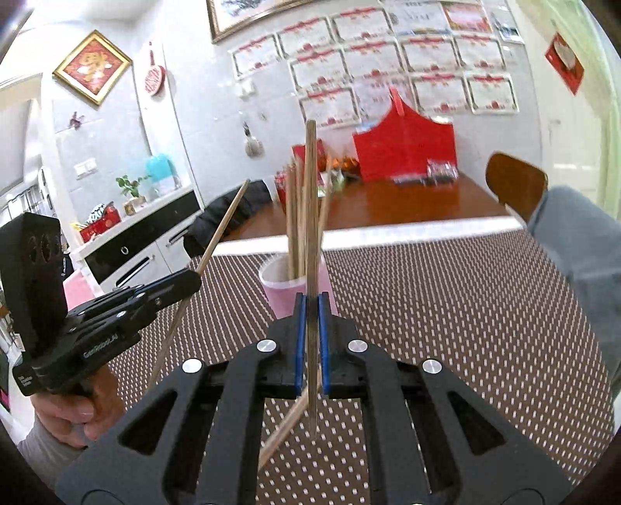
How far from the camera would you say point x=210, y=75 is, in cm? 105.2 cm.
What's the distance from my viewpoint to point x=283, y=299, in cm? 25.7 cm.
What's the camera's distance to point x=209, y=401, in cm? 6.0 cm.
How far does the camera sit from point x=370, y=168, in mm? 923 mm.
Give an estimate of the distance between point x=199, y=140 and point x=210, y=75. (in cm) 42.0 cm.
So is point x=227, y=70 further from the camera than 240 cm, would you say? No.
